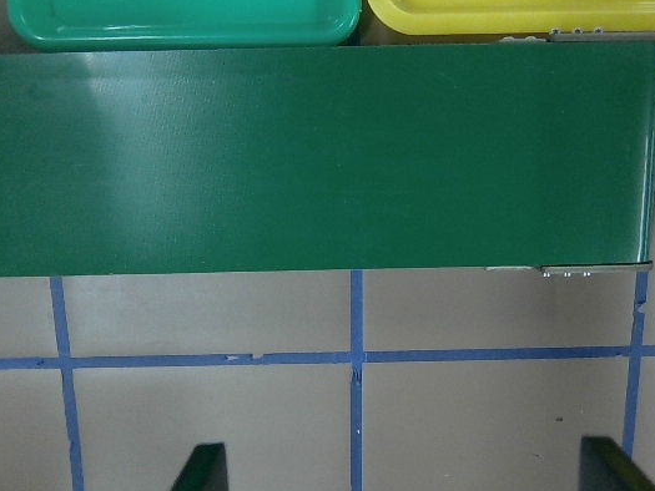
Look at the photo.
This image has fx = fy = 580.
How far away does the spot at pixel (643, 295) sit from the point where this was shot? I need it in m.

0.476m

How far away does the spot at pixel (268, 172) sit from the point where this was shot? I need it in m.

0.396m

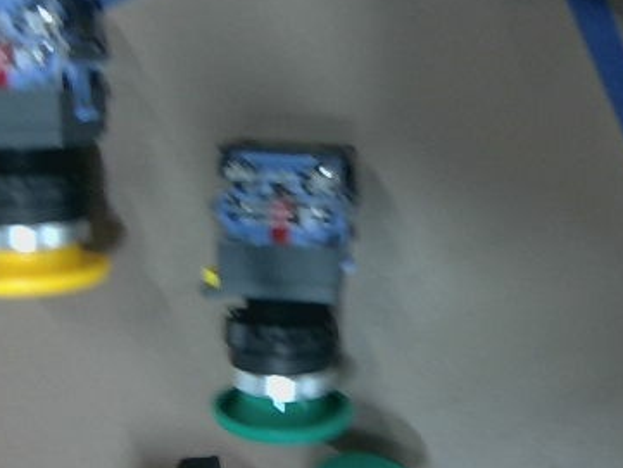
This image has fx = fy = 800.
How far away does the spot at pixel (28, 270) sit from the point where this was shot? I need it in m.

0.235m

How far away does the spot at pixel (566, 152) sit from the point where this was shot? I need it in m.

0.224m

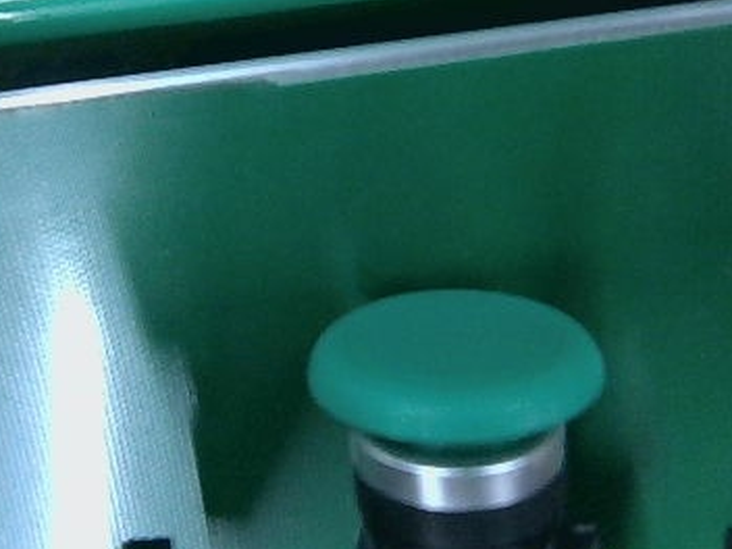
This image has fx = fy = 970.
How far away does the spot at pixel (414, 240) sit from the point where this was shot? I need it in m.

0.147m

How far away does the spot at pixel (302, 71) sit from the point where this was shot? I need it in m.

0.140m

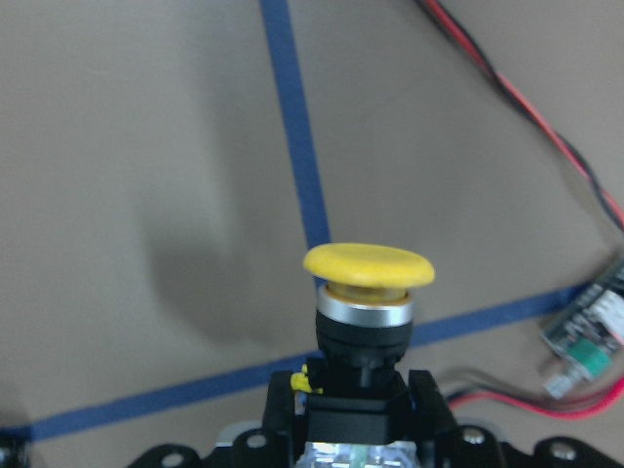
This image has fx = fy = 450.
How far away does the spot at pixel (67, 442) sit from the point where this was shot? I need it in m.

0.205m

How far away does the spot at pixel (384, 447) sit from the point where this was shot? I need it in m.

0.133m

